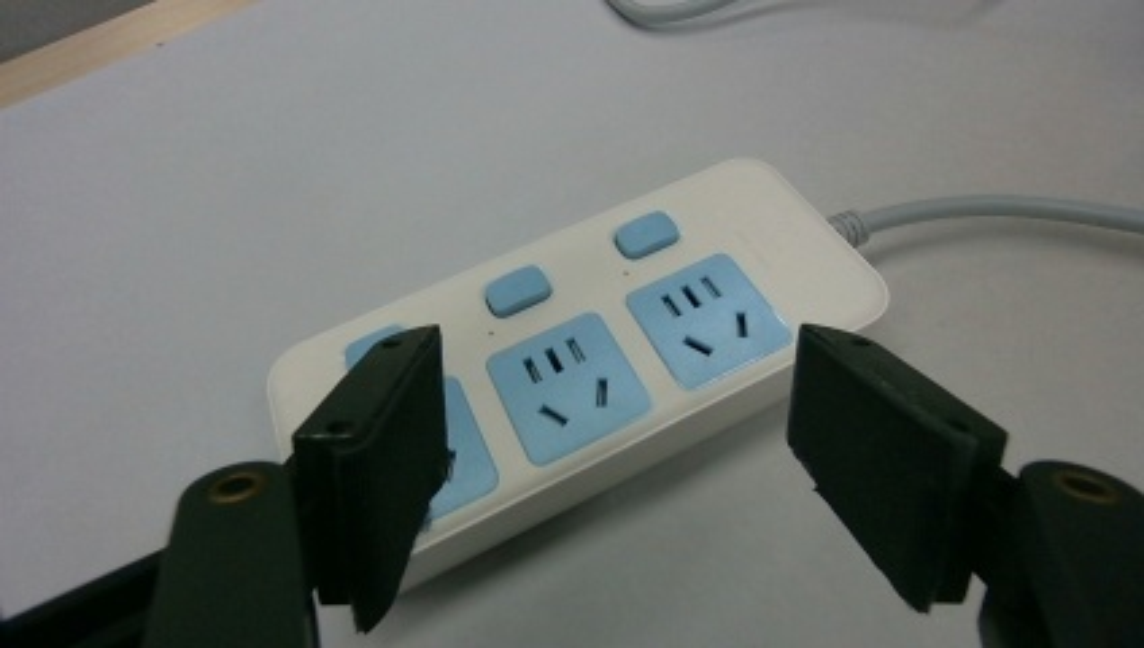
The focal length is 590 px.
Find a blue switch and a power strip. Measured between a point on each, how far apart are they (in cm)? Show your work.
Blue switch: pixel (519, 290), depth ≈ 16.6 cm
Power strip: pixel (616, 330), depth ≈ 16.0 cm
Difference across the image ≈ 2.9 cm
Depth difference = 16.6 − 16.0 = 0.6 cm
Straight-line distance = √(difference across the image² + depth difference²) = √(2.9² + 0.6²) = 3.0 cm
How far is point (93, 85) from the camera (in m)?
0.293
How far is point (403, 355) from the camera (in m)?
0.089
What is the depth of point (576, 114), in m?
0.252
